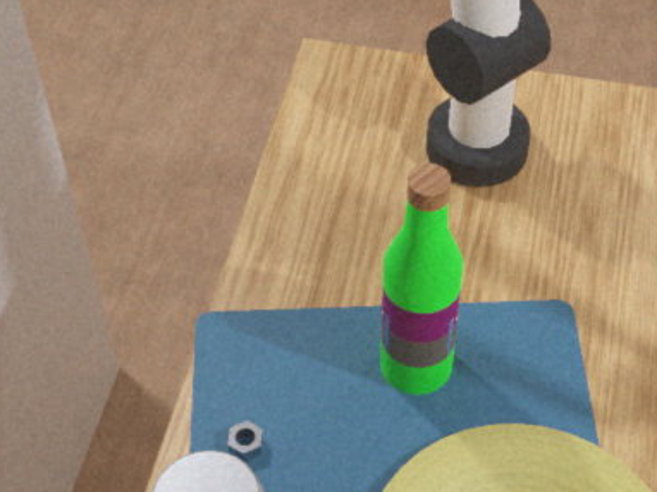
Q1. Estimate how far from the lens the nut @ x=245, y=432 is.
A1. 97.7 cm.

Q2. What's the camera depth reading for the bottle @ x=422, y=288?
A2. 89.3 cm.

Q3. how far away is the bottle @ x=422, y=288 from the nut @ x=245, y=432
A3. 19.8 cm.

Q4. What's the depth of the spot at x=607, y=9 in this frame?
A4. 242.1 cm.

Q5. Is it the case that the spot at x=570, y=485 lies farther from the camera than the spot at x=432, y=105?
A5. Nope.

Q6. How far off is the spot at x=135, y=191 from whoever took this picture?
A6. 214.0 cm.

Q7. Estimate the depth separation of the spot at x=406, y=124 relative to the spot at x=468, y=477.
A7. 25.2 cm.

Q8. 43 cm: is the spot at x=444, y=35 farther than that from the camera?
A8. Yep.

